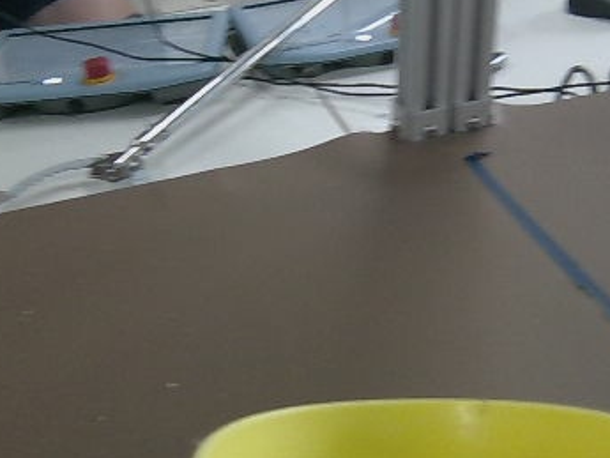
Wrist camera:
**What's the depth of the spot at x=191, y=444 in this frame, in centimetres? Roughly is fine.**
The camera is 36 cm from the spot at x=191, y=444.

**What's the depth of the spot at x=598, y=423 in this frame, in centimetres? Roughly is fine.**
The camera is 16 cm from the spot at x=598, y=423.

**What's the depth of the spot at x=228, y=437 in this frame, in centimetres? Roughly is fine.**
The camera is 14 cm from the spot at x=228, y=437.

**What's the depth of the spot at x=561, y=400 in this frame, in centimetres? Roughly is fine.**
The camera is 36 cm from the spot at x=561, y=400.

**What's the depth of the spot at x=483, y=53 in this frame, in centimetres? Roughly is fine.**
The camera is 55 cm from the spot at x=483, y=53.

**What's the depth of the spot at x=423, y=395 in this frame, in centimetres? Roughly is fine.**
The camera is 37 cm from the spot at x=423, y=395.

